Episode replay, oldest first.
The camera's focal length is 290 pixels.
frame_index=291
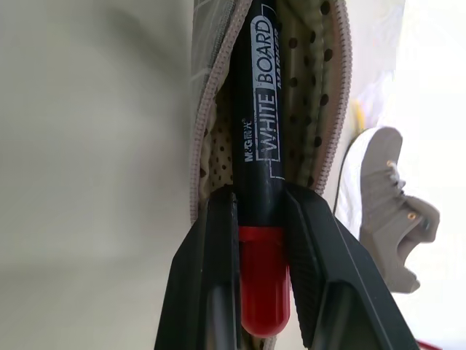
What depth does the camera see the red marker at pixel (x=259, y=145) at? 3.5 in
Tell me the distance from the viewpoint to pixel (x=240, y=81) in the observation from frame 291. 3.7 in
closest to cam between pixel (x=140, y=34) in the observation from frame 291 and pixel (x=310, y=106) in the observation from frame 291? Pixel (x=310, y=106) in the observation from frame 291
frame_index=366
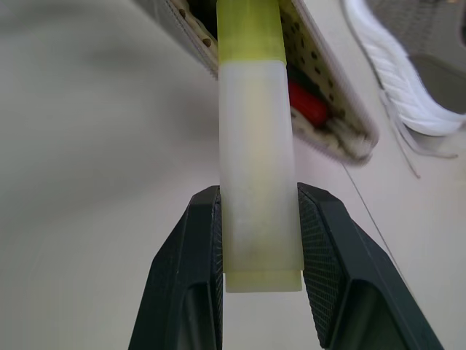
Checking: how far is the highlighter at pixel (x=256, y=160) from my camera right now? 3.6 in
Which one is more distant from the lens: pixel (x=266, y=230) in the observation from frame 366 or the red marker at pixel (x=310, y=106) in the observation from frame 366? The red marker at pixel (x=310, y=106) in the observation from frame 366
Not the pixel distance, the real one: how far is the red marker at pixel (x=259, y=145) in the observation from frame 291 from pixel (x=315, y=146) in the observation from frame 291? 1.0 in
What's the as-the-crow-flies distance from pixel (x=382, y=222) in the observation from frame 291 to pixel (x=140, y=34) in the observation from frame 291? 14.3 in
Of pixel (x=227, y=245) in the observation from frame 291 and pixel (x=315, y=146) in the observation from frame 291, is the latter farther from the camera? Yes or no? Yes
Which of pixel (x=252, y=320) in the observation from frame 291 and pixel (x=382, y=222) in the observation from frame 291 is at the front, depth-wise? Pixel (x=252, y=320) in the observation from frame 291
